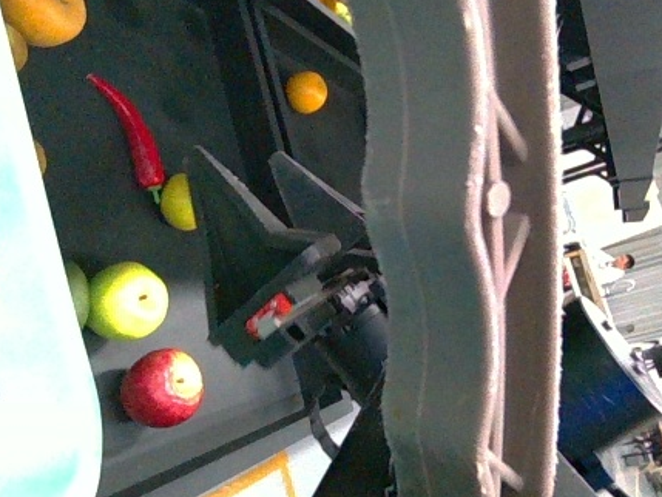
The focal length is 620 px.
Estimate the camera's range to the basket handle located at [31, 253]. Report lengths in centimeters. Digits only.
21.7
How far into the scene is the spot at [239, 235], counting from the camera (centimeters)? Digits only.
24.1
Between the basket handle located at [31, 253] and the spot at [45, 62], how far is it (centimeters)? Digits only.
56.4
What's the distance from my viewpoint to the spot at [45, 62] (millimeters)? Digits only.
699
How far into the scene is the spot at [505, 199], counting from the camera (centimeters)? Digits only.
6.3
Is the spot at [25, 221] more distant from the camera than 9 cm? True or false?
True
